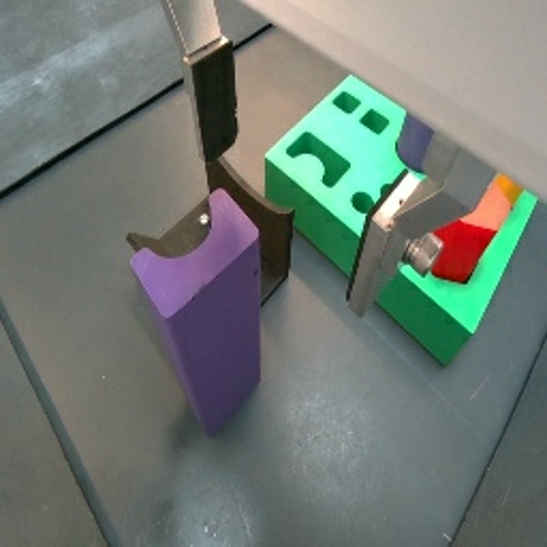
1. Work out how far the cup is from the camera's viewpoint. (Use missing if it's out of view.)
missing
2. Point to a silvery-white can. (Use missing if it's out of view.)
missing
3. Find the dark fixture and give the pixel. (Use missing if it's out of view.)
(274,251)
